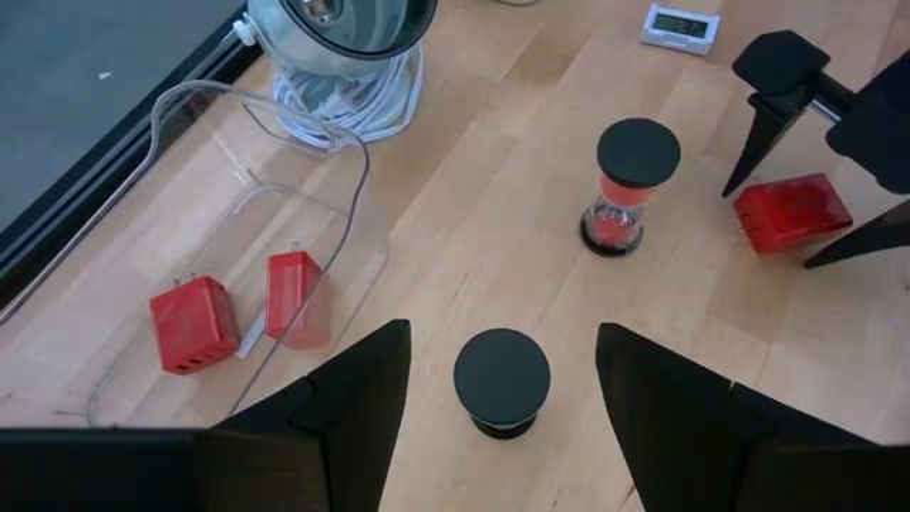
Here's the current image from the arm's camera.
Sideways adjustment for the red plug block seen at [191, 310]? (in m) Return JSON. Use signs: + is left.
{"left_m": 0.198}
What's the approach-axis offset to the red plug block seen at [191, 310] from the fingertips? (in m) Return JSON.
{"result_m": 0.192}
